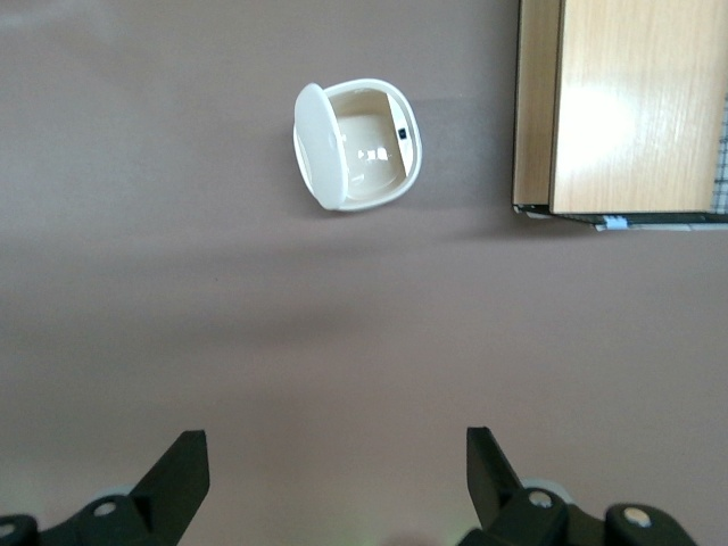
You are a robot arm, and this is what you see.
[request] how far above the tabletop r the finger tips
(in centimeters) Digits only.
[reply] 47.3
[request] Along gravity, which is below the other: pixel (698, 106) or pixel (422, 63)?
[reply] pixel (422, 63)
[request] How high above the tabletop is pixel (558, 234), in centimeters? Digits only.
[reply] 0.0
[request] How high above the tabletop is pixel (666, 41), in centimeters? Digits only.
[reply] 16.5
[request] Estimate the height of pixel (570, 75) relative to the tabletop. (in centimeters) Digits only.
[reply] 16.6
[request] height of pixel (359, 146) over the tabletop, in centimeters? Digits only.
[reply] 4.9
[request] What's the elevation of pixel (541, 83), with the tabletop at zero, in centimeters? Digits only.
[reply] 1.8
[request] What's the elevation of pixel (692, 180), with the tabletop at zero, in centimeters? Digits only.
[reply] 16.4
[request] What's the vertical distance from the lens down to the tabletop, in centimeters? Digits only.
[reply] 61.3
